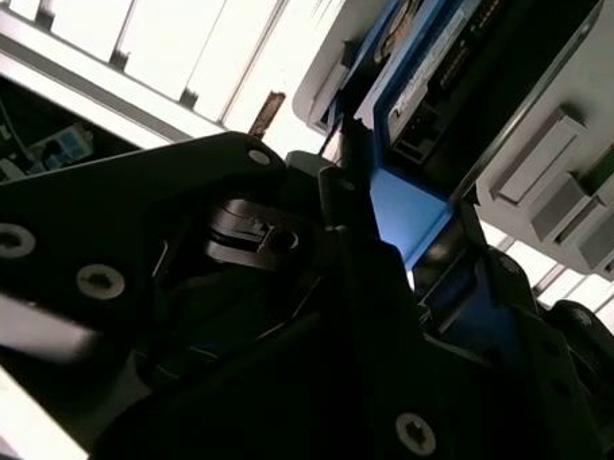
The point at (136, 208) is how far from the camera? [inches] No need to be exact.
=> about 3 inches
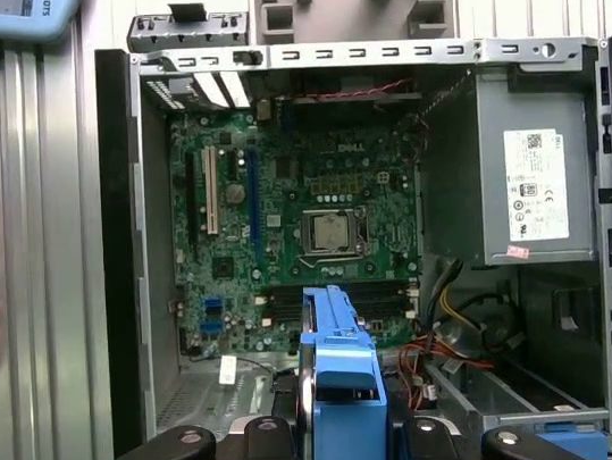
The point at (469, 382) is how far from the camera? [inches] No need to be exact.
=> about 18 inches
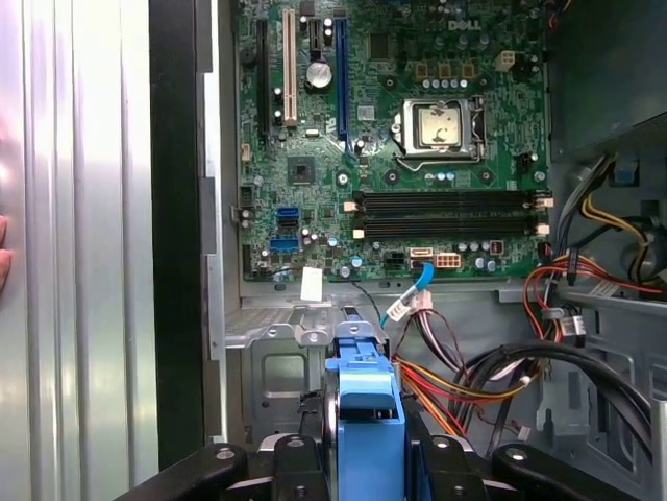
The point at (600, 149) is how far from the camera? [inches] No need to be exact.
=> about 12 inches
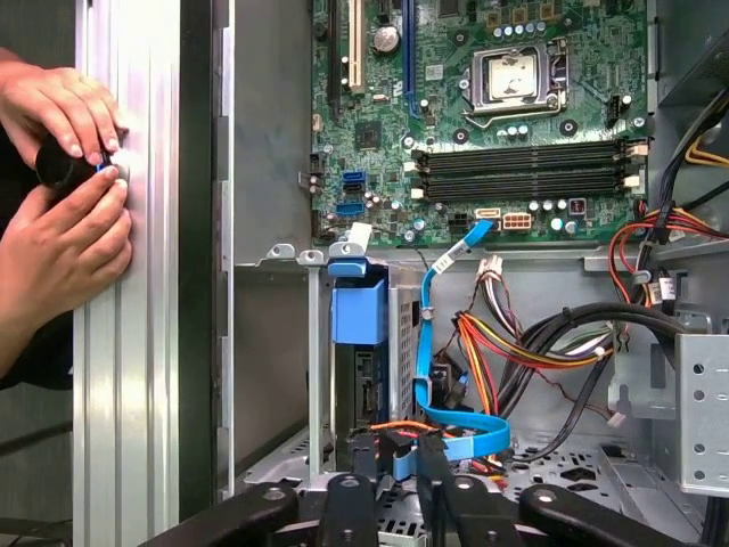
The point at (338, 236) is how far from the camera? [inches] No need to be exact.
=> about 14 inches
